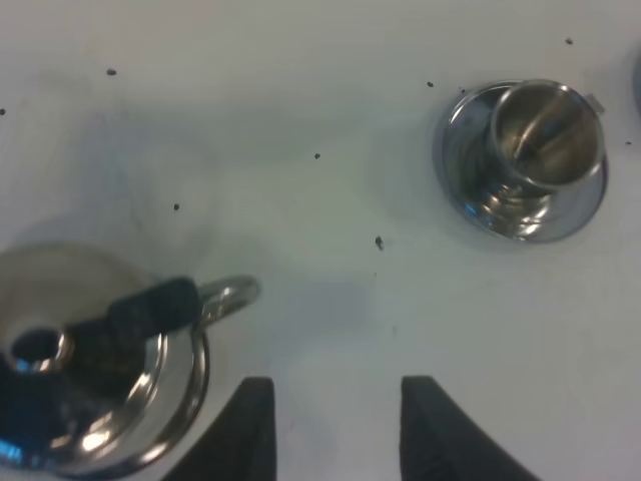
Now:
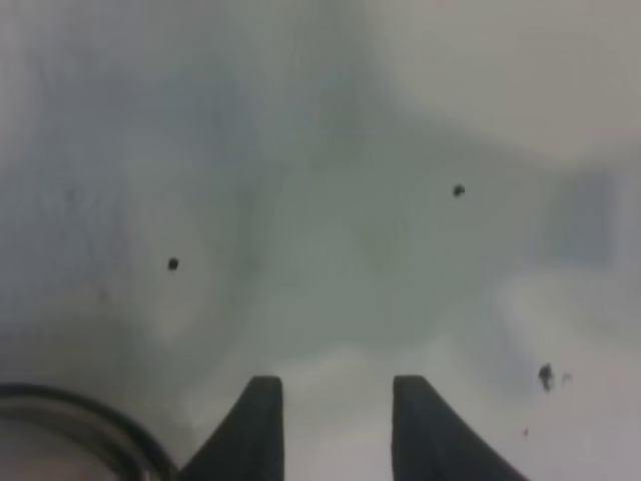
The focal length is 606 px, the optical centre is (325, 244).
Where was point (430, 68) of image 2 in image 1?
[296, 91]
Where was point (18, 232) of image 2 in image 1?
[86, 190]
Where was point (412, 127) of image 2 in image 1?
[292, 118]
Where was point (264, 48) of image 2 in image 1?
[212, 89]
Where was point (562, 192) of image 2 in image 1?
[372, 141]
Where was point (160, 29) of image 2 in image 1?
[159, 85]
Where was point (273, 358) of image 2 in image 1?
[235, 242]
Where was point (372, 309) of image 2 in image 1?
[285, 209]
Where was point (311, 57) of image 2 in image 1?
[237, 91]
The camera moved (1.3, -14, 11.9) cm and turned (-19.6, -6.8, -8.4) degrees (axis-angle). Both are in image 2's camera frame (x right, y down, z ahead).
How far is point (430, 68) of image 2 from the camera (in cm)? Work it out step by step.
Same point in image 1: (296, 91)
Lens distortion: small
Corrected for the turn = (296, 91) rotated by (19.6, 6.8, 8.4) degrees = (413, -159)
Shift in y = -159 − 68 = -227 px
Pixels from centre = -159 − 244 = -403 px
Depth = (focal length × move down − pixels from centre × move ahead) ÷ shift = (606 × (-14) − (-403) × 11.9) ÷ (-227) = (-8484 − (-4795.7)) ÷ (-227) = -3688.3 ÷ (-227) = 16.2 cm
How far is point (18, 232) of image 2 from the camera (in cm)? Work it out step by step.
Same point in image 1: (86, 190)
Lens distortion: small
Corrected for the turn = (86, 190) rotated by (19.6, 6.8, 8.4) degrees = (173, -60)
Shift in y = -60 − 232 = -292 px
Pixels from centre = -60 − 244 = -304 px
Depth = (focal length × move down − pixels from centre × move ahead) ÷ shift = (606 × (-14) − (-304) × 11.9) ÷ (-292) = (-8484 − (-3617.6)) ÷ (-292) = -4866.4 ÷ (-292) = 16.7 cm
